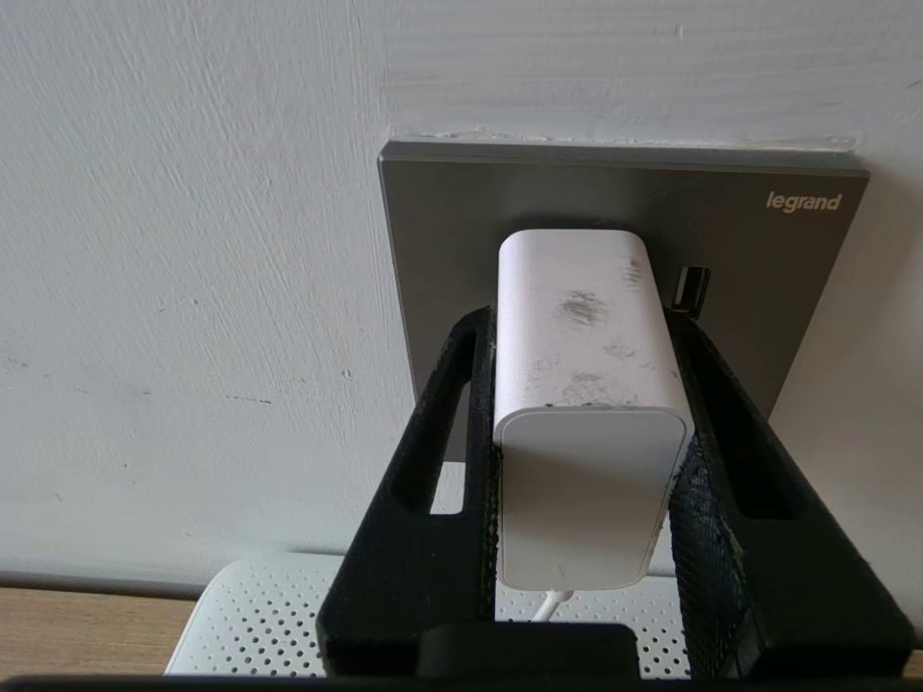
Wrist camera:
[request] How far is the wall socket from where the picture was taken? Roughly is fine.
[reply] roughly 12 centimetres
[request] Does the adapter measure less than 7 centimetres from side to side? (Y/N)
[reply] Y
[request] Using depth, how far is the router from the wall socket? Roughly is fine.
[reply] roughly 19 centimetres
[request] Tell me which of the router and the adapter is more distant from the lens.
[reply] the router
